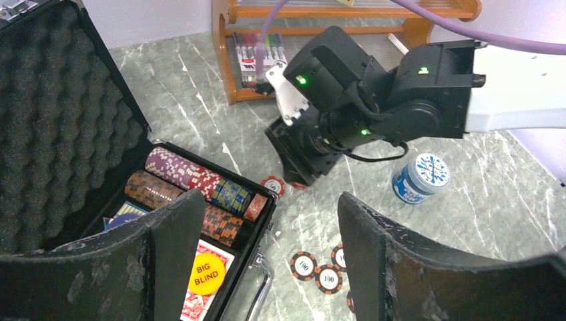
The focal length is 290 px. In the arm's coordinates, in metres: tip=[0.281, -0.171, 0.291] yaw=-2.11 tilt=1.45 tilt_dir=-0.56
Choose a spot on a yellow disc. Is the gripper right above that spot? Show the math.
Yellow disc: pixel (209, 270)
Spot straight below the gripper: (236, 281)
Error right in the image ≈ -0.035 m
Error up in the image ≈ 0.010 m
Image right, in the arm's axes = (cos(yaw), sin(yaw)) = (cos(-2.11), sin(-2.11)) = (-0.513, -0.858)
Image up, in the arm's axes = (-sin(yaw), cos(yaw)) = (0.858, -0.513)
Move = error right × image right + error up × image up = -0.035 × (-0.513, -0.858) + 0.010 × (0.858, -0.513) = (0.027, 0.025) m
Target = tip + move = (0.281, -0.171) + (0.027, 0.025) = (0.308, -0.146) m
Length of the move = √(0.027² + 0.025²) = 0.037 m
Lined up (within 0.02 m)? 0.037 ≥ 0.02, so no
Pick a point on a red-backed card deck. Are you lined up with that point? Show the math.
Red-backed card deck: pixel (197, 304)
Spot straight below the gripper: (236, 281)
Error right in the image ≈ -0.044 m
Error up in the image ≈ -0.028 m
Image right, in the arm's axes = (cos(yaw), sin(yaw)) = (cos(-2.11), sin(-2.11)) = (-0.513, -0.858)
Image up, in the arm's axes = (-sin(yaw), cos(yaw)) = (0.858, -0.513)
Move = error right × image right + error up × image up = -0.044 × (-0.513, -0.858) + (-0.028) × (0.858, -0.513) = (-0.001, 0.052) m
Target = tip + move = (0.281, -0.171) + (-0.001, 0.052) = (0.280, -0.119) m
Length of the move = √((-0.001)² + 0.052²) = 0.052 m
Lined up (within 0.02 m)? 0.052 ≥ 0.02, so no
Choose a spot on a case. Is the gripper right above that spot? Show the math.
Case: pixel (77, 143)
Spot straight below the gripper: (236, 281)
Error right in the image ≈ -0.199 m
Error up in the image ≈ 0.124 m
Image right, in the arm's axes = (cos(yaw), sin(yaw)) = (cos(-2.11), sin(-2.11)) = (-0.513, -0.858)
Image up, in the arm's axes = (-sin(yaw), cos(yaw)) = (0.858, -0.513)
Move = error right × image right + error up × image up = -0.199 × (-0.513, -0.858) + 0.124 × (0.858, -0.513) = (0.208, 0.107) m
Target = tip + move = (0.281, -0.171) + (0.208, 0.107) = (0.489, -0.064) m
Length of the move = √(0.208² + 0.107²) = 0.234 m
Lined up (within 0.02 m)? 0.234 ≥ 0.02, so no
